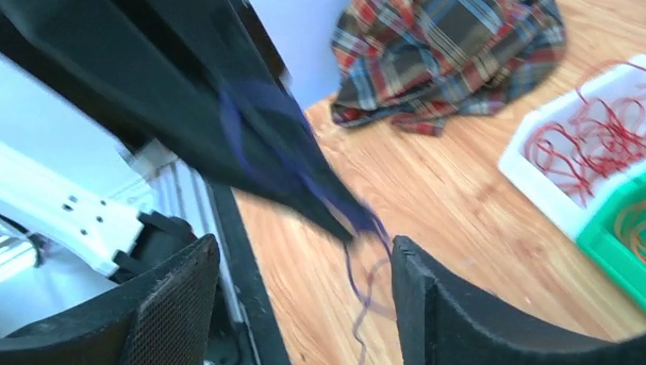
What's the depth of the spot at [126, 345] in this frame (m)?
Close to 0.077 meters.
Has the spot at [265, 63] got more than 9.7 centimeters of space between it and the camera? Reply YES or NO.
YES
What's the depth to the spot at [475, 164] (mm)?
Approximately 561 millimeters.
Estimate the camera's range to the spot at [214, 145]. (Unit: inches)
5.6 inches or so.
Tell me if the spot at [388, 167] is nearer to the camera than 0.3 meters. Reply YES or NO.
NO
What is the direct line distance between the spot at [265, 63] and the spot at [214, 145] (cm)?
It comes to 3.1 centimeters.
